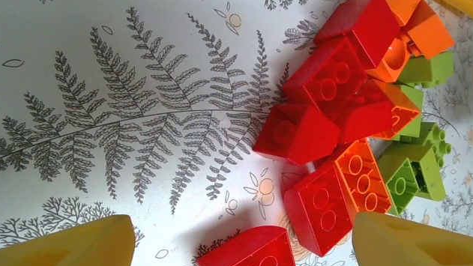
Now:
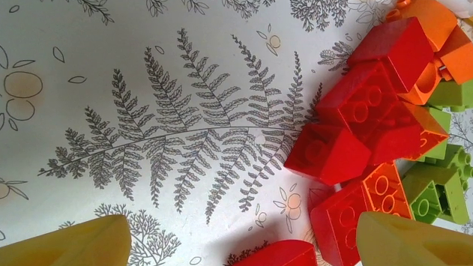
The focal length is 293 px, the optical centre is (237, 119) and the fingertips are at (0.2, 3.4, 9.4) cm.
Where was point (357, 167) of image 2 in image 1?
[327, 146]
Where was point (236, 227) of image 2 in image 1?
[205, 216]
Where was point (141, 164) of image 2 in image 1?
[93, 153]
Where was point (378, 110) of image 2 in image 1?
[346, 87]
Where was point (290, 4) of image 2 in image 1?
out of view
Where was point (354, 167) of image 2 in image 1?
[323, 146]
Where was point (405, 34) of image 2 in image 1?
[368, 7]
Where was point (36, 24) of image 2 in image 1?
out of view
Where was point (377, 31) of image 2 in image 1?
[343, 8]
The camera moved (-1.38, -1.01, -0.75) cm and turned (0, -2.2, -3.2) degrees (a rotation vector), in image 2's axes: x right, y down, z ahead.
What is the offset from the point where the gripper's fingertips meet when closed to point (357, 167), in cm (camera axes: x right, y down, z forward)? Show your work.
In image 1: (327, 146)
Lens distortion: small
With the camera's turn undone = (327, 146) rotated by (0, 2.2, 3.2) degrees = (338, 152)
Parallax in x = 338 - 357 = -19 px
Pixels from centre = 338 - 237 = 101 px
Depth = (focal length × move right - pixels from centre × move ahead) / parallax = (293 × (-1.38) - 101 × (-0.75)) / (-19) = (-404.34 - (-75.75)) / (-19) = -328.59 / (-19) = 17.3 cm
Right of the camera = (x - centre x) × depth / focal length = (357 - 237) × 17.3 / 293 = 7.1 cm
Down from the camera = (y - centre y) × depth / focal length = (167 - 119) × 17.3 / 293 = 2.8 cm
Offset = (right, down, depth) - fingertips = (7.1, 2.8, 17.3) - (0.2, 3.4, 9.4) = (6.9, -0.6, 7.9) cm
If I closed now, would that point be between the fingertips? no
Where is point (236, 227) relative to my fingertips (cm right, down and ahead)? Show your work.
In image 1: (205, 216)
Lens distortion: small
With the camera's turn undone = (205, 216) rotated by (0, 2.2, 3.2) degrees = (211, 214)
Parallax in x = 211 - 236 = -25 px
Pixels from centre = 211 - 237 = -26 px
Depth = (focal length × move right - pixels from centre × move ahead) / parallax = (293 × (-1.38) - (-26) × (-0.75)) / (-25) = (-404.34 - 19.5) / (-25) = -423.84 / (-25) = 17.0 cm
Right of the camera = (x - centre x) × depth / focal length = (236 - 237) × 17.0 / 293 = -0.1 cm
Down from the camera = (y - centre y) × depth / focal length = (227 - 119) × 17.0 / 293 = 6.3 cm
Offset = (right, down, depth) - fingertips = (-0.1, 6.3, 17.0) - (0.2, 3.4, 9.4) = (-0.3, 2.9, 7.6) cm
If I closed now, would that point be between the fingertips? no
